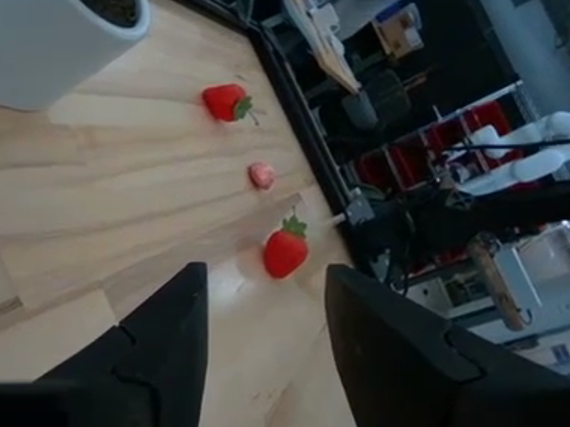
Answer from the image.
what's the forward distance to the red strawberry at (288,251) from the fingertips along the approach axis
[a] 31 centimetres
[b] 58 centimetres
[a] 31 centimetres
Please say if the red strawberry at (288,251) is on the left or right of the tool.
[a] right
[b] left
[a] right
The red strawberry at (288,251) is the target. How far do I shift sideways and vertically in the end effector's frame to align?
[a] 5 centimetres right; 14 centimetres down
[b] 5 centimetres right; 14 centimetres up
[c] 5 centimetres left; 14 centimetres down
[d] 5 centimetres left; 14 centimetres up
[a] 5 centimetres right; 14 centimetres down
